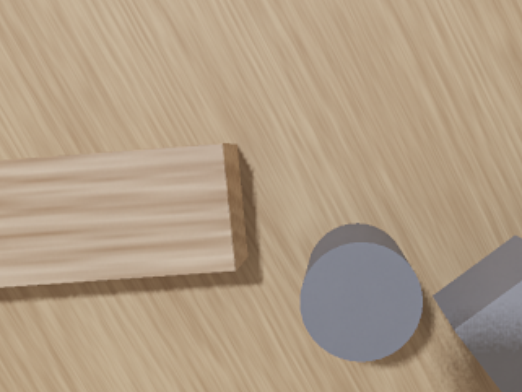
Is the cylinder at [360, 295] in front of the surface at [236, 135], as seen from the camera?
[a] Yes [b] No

[a] Yes

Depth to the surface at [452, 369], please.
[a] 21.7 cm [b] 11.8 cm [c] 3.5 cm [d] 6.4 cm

[a] 21.7 cm

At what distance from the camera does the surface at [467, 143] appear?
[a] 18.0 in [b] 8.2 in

[b] 8.2 in

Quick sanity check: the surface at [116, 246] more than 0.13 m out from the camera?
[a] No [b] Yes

[b] Yes

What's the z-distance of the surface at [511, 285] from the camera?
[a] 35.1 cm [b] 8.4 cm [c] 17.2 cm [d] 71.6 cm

[c] 17.2 cm

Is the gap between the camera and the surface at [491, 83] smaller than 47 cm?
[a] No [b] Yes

[b] Yes

